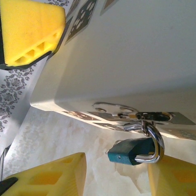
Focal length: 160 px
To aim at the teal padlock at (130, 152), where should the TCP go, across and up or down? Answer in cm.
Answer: 0.6 cm to the right, then 1.5 cm up.
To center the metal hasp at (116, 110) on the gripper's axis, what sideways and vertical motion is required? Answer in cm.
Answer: 0.1 cm to the left, then 3.8 cm up.
